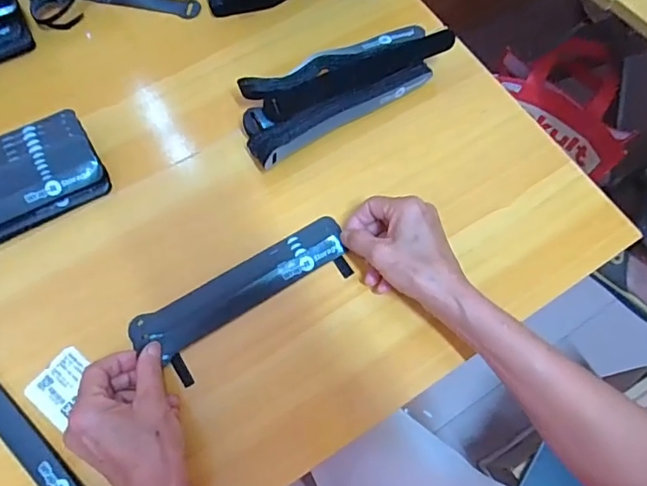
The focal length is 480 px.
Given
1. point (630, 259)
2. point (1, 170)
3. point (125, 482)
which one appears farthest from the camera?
point (630, 259)

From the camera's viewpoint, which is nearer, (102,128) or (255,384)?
(255,384)

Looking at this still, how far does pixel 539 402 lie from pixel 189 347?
0.895ft

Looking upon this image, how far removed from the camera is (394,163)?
18.67 inches

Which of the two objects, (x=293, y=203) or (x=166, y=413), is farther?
(x=293, y=203)

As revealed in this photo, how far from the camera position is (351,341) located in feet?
1.35

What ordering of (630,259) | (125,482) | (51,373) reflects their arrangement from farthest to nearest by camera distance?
1. (630,259)
2. (51,373)
3. (125,482)

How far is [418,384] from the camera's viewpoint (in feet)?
1.30

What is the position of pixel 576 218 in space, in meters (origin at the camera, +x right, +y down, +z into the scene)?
(0.236, -0.023, 0.452)

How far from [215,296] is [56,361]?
0.449 ft

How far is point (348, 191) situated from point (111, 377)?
258 millimetres

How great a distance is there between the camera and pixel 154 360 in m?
0.38

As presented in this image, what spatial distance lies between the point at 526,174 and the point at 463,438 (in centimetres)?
54.7

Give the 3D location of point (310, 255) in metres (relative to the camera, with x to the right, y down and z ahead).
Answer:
(-0.012, 0.011, 0.431)

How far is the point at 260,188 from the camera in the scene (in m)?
0.46

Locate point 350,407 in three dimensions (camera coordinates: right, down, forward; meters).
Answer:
(0.022, 0.132, 0.389)

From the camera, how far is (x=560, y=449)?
0.33 metres

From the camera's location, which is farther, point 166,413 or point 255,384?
point 255,384

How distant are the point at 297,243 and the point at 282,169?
8.2 cm

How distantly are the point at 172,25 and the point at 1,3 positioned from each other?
0.524 feet

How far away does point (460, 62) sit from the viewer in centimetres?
51.6

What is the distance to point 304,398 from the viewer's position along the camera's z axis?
1.306ft

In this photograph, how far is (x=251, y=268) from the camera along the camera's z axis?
1.413 feet
